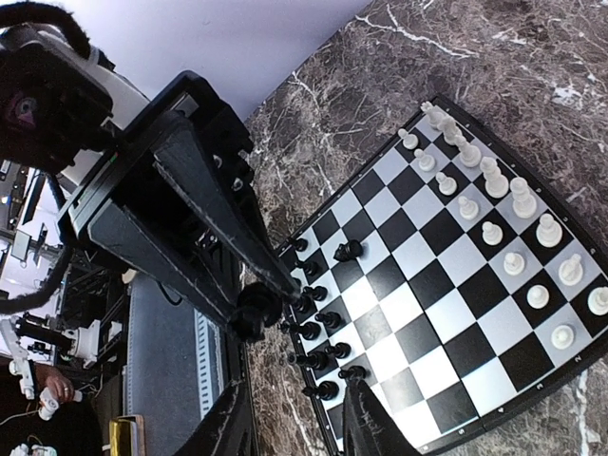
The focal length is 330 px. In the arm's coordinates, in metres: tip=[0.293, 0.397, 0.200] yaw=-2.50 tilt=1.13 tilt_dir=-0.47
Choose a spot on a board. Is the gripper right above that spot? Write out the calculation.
Board: pixel (454, 349)
Where the gripper would land: (455, 379)
Offset right in the image ≈ 0.002 m
Offset up in the image ≈ 0.024 m
Image right, in the arm's axes = (cos(yaw), sin(yaw)) = (cos(-2.50), sin(-2.50)) = (-0.801, -0.598)
Image up, in the arm's axes = (-sin(yaw), cos(yaw)) = (0.598, -0.801)
Move = offset right × image right + offset up × image up = 0.002 × (-0.801, -0.598) + 0.024 × (0.598, -0.801) = (0.013, -0.020) m
Goal = tip + move = (0.293, 0.397) + (0.013, -0.020) = (0.306, 0.377) m
Length of the move = √(0.013² + (-0.020)²) = 0.024 m
Lined up (within 0.02 m)? 0.024 ≥ 0.02, so no
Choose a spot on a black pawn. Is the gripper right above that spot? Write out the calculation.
Black pawn: pixel (330, 318)
Where the gripper would land: (455, 379)
Offset right in the image ≈ -0.111 m
Offset up in the image ≈ 0.069 m
Image right, in the arm's axes = (cos(yaw), sin(yaw)) = (cos(-2.50), sin(-2.50)) = (-0.801, -0.598)
Image up, in the arm's axes = (-sin(yaw), cos(yaw)) = (0.598, -0.801)
Move = offset right × image right + offset up × image up = -0.111 × (-0.801, -0.598) + 0.069 × (0.598, -0.801) = (0.130, 0.011) m
Goal = tip + move = (0.293, 0.397) + (0.130, 0.011) = (0.423, 0.408) m
Length of the move = √(0.130² + 0.011²) = 0.130 m
Lined up (within 0.02 m)? 0.130 ≥ 0.02, so no
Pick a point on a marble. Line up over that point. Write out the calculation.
Marble: pixel (522, 64)
Where the gripper would land: (455, 379)
Offset right in the image ≈ 0.147 m
Offset up in the image ≈ 0.266 m
Image right, in the arm's axes = (cos(yaw), sin(yaw)) = (cos(-2.50), sin(-2.50)) = (-0.801, -0.598)
Image up, in the arm's axes = (-sin(yaw), cos(yaw)) = (0.598, -0.801)
Move = offset right × image right + offset up × image up = 0.147 × (-0.801, -0.598) + 0.266 × (0.598, -0.801) = (0.041, -0.301) m
Goal = tip + move = (0.293, 0.397) + (0.041, -0.301) = (0.334, 0.096) m
Length of the move = √(0.041² + (-0.301)²) = 0.304 m
Lined up to begin with (within 0.02 m)? 0.304 ≥ 0.02, so no
